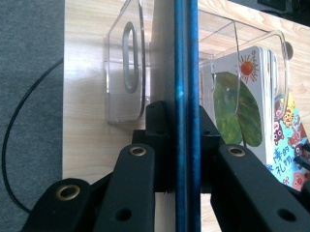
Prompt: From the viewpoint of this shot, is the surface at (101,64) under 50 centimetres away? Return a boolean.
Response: true

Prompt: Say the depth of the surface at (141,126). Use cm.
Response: Maybe 36.9 centimetres.

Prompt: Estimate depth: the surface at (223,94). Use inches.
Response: About 14.8 inches.

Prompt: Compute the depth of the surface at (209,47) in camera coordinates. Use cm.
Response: Somewhere near 43.7 centimetres.

